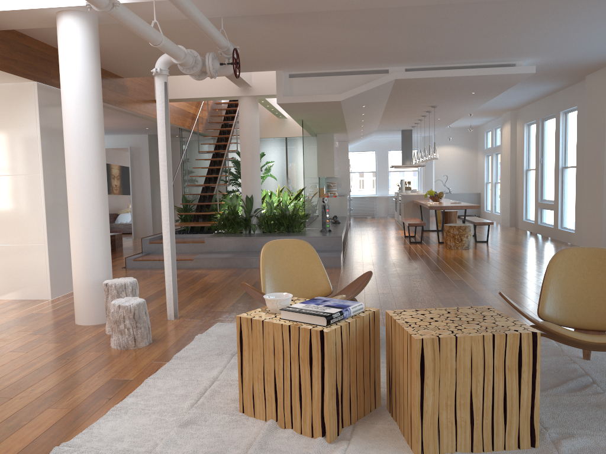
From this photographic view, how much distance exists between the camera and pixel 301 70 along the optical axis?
7.16 m

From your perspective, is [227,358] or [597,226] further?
[597,226]

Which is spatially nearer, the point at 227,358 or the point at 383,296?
the point at 227,358

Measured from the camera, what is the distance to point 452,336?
7.22 feet

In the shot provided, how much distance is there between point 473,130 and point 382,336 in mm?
13421

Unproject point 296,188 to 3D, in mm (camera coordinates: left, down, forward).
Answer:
(152, -932, 12809)

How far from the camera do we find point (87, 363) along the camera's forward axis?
11.6 feet

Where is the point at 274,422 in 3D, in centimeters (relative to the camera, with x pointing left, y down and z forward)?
(14, 94, 252)

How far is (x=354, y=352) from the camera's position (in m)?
2.51

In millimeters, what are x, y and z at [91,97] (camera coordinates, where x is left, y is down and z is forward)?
(1768, -1086, 4386)

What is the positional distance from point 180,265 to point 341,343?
5.41m

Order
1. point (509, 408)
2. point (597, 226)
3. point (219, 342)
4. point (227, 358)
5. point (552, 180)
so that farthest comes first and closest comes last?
point (552, 180) > point (597, 226) > point (219, 342) > point (227, 358) > point (509, 408)

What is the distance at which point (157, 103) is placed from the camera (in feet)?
14.6

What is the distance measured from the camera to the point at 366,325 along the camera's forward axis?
102 inches

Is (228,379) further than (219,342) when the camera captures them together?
No

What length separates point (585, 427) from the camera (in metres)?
2.44

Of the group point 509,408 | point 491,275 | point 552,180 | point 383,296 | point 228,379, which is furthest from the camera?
point 552,180

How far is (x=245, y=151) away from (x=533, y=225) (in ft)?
21.1

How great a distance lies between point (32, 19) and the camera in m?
4.49

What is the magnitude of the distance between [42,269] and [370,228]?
8630 millimetres

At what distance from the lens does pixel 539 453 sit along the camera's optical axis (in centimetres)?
222

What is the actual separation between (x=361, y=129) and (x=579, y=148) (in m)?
4.97

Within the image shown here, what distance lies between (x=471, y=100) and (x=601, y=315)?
22.4 ft
